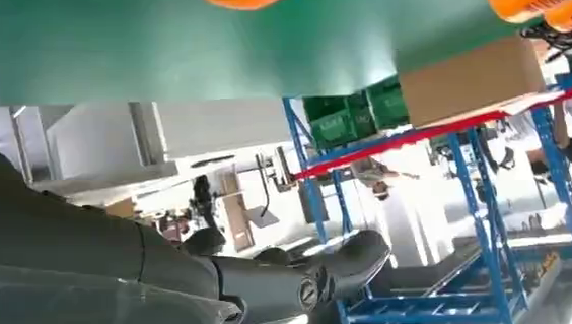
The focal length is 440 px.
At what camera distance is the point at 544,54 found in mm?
809

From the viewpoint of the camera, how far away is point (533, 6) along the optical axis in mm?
346

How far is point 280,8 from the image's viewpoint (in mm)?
413

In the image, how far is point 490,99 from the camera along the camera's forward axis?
785 mm

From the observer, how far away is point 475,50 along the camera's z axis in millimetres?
794

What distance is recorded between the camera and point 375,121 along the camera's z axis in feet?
9.223

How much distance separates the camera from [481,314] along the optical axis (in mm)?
2570

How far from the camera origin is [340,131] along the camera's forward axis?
298.4cm

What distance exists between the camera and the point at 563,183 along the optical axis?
2.225m
